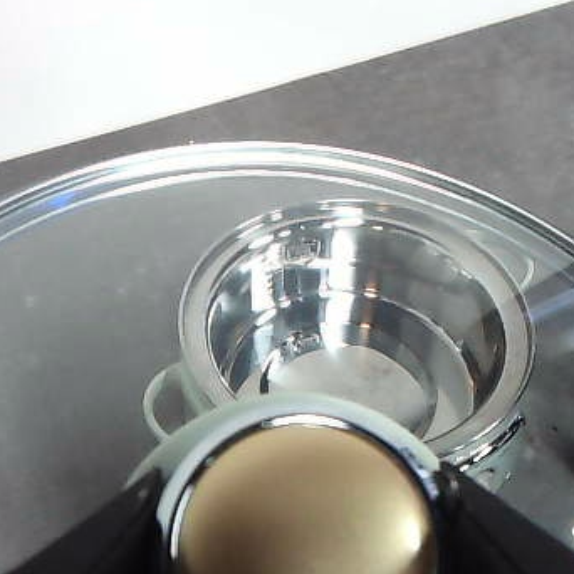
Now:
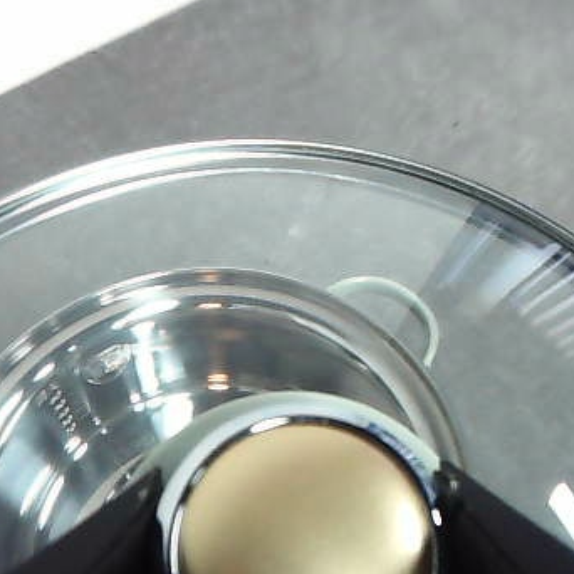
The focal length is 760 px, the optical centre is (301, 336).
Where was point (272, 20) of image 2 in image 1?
[466, 70]
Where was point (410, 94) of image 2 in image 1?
[566, 138]
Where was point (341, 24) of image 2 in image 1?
[521, 80]
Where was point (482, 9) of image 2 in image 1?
out of view
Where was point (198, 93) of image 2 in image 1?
[397, 112]
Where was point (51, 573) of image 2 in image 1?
on the gripper
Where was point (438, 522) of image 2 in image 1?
moved
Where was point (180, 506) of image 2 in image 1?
moved
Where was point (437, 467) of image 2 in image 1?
on the gripper
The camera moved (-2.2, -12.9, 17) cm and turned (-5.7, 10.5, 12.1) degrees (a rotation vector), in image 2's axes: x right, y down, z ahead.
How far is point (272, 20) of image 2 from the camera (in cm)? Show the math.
Match in image 1: (466, 70)
Lens distortion: small
Corrected for the turn = (466, 70) rotated by (5.7, -10.5, -12.1) degrees = (260, -28)
Shift in y = -28 - 20 = -48 px
Pixels from centre = -28 - 336 = -364 px
Depth = (focal length × move down - pixels from centre × move ahead) / shift = (760 × (-12.9) - (-364) × 17) / (-48) = (-9804 - (-6188)) / (-48) = -3616 / (-48) = 75.3 cm
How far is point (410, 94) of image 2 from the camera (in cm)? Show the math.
Match in image 1: (566, 138)
Lens distortion: small
Corrected for the turn = (566, 138) rotated by (5.7, -10.5, -12.1) degrees = (371, 28)
Shift in y = 28 - 94 = -66 px
Pixels from centre = 28 - 336 = -308 px
Depth = (focal length × move down - pixels from centre × move ahead) / shift = (760 × (-12.9) - (-308) × 17) / (-66) = (-9804 - (-5236)) / (-66) = -4568 / (-66) = 69.2 cm
